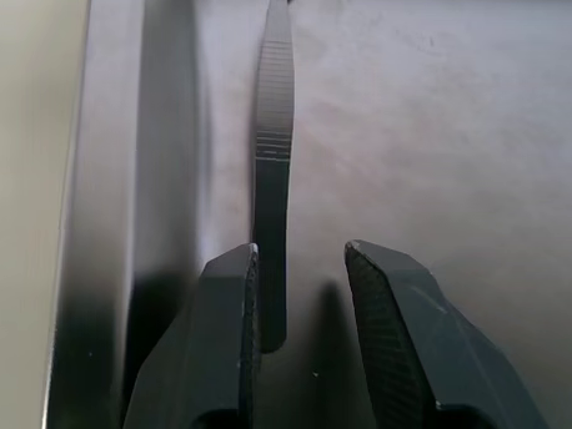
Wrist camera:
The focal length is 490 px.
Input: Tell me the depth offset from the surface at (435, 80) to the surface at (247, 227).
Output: -3.1cm
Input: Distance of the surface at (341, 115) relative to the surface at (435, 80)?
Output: 3.2cm
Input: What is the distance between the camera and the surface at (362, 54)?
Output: 14.1cm
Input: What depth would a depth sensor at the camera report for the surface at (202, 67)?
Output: 12.6cm
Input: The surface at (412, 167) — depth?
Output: 12.7cm
